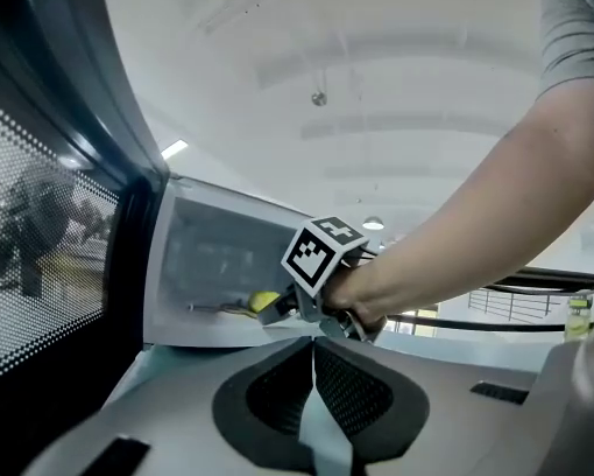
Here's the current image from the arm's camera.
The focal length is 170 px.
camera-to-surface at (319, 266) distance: 17 centimetres
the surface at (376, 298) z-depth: 16 centimetres
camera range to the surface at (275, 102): 260 centimetres
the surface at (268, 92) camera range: 245 centimetres
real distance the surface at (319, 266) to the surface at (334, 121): 358 centimetres
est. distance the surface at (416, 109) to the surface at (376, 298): 362 centimetres
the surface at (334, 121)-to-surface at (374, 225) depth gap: 100 centimetres
